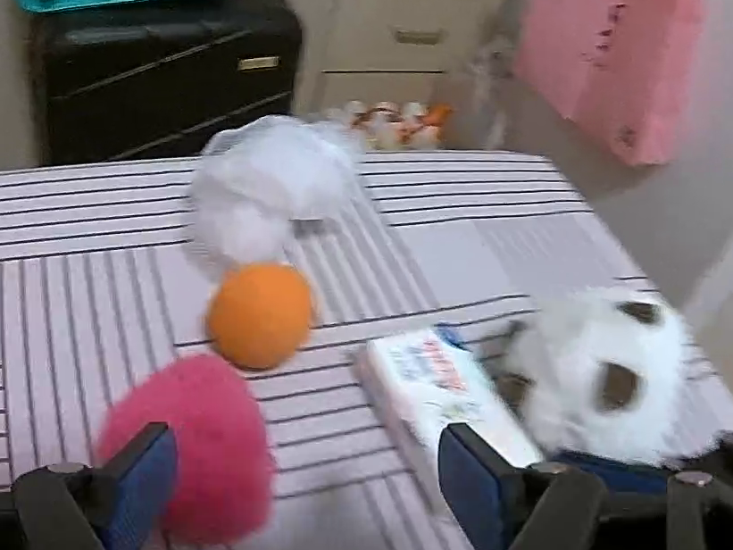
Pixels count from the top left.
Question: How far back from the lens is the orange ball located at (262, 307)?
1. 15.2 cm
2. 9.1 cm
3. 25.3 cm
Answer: 3

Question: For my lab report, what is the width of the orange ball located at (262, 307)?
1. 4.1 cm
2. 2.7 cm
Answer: 1

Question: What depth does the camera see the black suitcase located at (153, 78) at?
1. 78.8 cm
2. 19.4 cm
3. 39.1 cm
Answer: 1

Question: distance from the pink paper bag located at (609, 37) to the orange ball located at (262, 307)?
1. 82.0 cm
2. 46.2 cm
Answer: 1

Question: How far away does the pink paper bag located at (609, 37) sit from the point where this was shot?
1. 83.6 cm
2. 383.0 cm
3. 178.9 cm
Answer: 1

